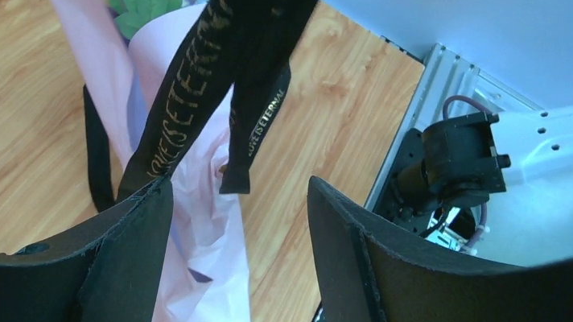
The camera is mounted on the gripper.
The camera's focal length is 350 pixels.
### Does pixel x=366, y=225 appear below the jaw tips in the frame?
yes

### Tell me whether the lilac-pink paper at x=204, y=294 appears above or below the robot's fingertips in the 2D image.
below

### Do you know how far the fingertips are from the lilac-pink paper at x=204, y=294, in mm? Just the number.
229

